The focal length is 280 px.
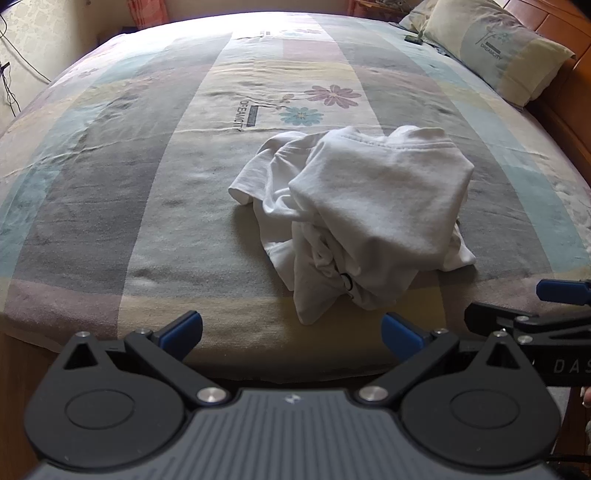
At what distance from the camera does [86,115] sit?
0.453 meters

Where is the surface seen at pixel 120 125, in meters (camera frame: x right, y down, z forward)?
(-0.336, -0.238, 0.416)

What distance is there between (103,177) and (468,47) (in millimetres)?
1171

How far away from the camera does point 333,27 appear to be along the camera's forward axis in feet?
2.783

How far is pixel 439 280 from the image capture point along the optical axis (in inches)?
10.99

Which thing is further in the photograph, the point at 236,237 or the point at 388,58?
the point at 388,58

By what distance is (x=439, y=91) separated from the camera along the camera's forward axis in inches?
21.53

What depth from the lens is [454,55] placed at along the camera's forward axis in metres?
0.754

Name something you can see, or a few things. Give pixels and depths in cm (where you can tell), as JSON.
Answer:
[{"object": "bed", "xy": [111, 192], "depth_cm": 32.4}, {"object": "white shirt", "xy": [369, 218]}]

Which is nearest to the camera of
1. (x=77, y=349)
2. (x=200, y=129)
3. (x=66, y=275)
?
(x=77, y=349)

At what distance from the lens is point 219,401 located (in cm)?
5.7

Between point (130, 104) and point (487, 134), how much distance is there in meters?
0.784

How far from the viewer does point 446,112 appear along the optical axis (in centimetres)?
48.4

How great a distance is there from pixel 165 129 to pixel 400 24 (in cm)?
152.6

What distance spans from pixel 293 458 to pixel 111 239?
338 millimetres

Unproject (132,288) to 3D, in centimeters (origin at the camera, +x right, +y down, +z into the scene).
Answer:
(-17.5, 4.4, 26.0)

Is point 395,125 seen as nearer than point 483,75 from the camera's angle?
Yes

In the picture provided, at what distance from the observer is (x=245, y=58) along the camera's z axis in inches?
22.69
